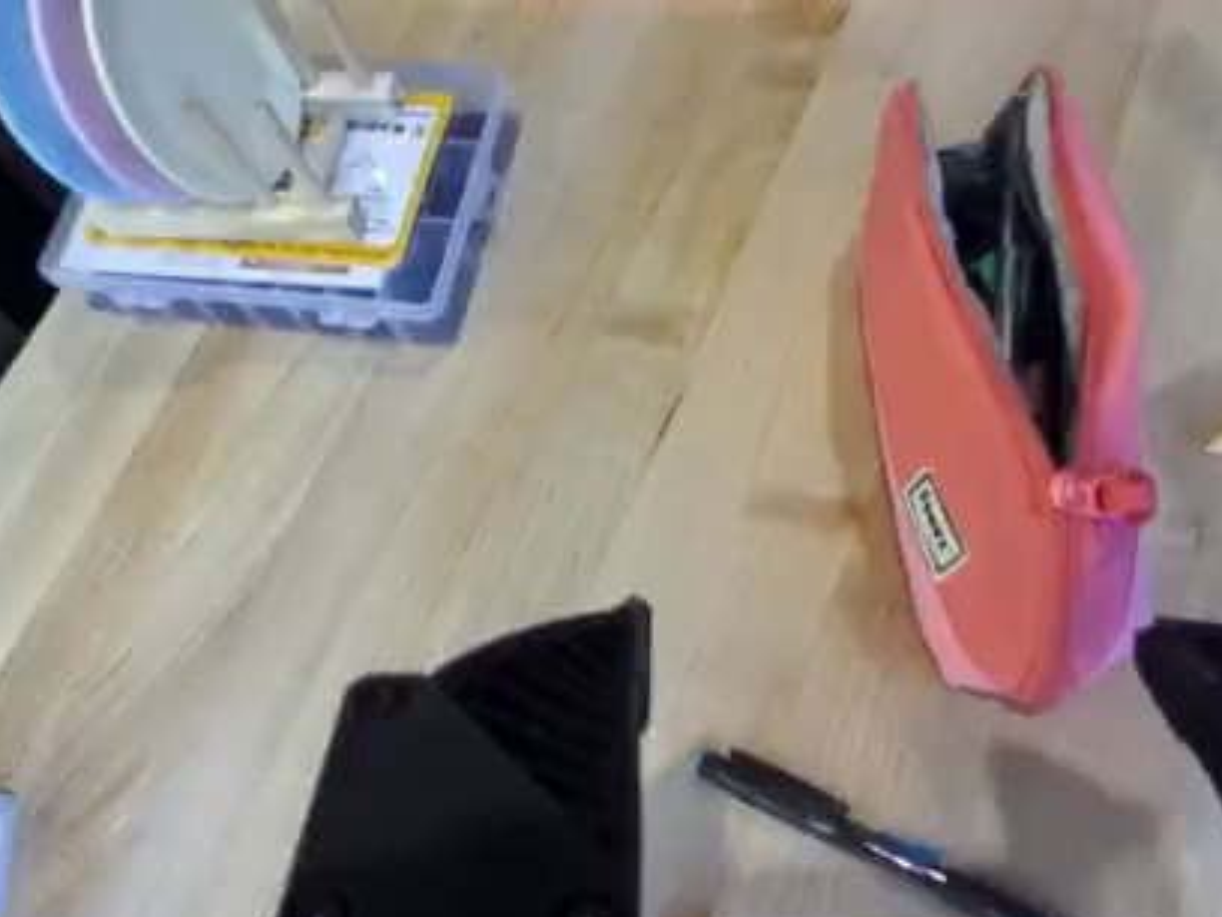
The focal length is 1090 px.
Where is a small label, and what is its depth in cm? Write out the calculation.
Pixel: (941, 543)
Edges: (913, 481), (953, 571)
Apparent size = √((953 − 913)² + (571 − 481)²) = 98 px
Physical size ≈ 3.7 cm
Distance = focal length × physical size ÷ apparent size = 1090 × 3.7 ÷ 98 = 41.2 cm
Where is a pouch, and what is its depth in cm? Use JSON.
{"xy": [1007, 498], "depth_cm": 34.1}
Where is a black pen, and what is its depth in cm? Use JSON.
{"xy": [756, 780], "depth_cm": 39.3}
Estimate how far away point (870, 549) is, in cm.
42.7
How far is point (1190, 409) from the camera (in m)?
0.430
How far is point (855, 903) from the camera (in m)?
0.380
